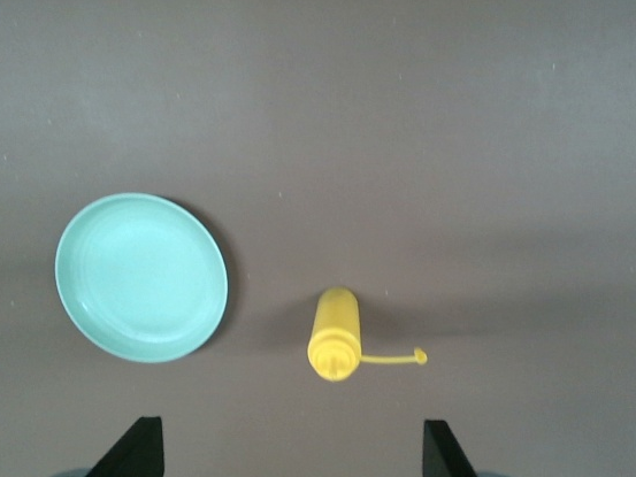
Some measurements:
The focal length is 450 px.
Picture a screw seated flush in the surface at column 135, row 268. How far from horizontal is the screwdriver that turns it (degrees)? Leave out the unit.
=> 89
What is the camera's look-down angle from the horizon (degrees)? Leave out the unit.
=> 79
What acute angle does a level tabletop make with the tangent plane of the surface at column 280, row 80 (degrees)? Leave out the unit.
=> 0
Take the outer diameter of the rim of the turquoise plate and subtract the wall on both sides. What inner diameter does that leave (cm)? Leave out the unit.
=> 18.8
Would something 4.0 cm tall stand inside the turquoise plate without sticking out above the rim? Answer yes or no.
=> No
